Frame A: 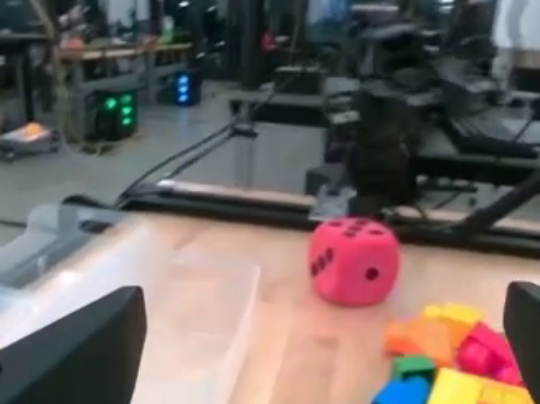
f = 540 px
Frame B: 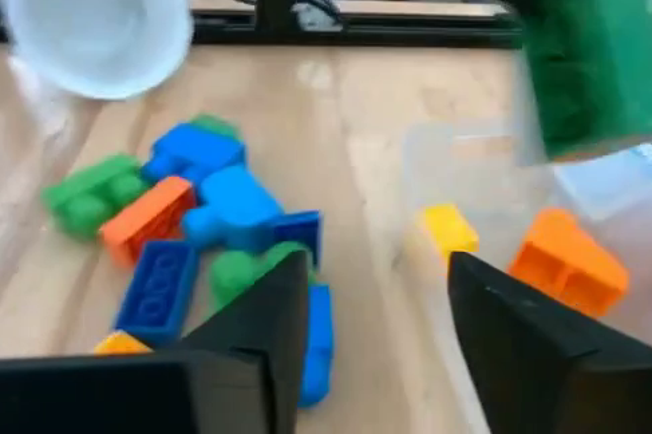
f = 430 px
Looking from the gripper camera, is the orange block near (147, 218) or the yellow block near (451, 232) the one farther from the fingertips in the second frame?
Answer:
the orange block
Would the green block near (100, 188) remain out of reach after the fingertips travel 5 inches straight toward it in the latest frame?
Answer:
yes
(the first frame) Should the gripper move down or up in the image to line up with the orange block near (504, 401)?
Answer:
down
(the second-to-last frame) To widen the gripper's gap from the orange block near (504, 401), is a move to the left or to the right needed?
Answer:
left
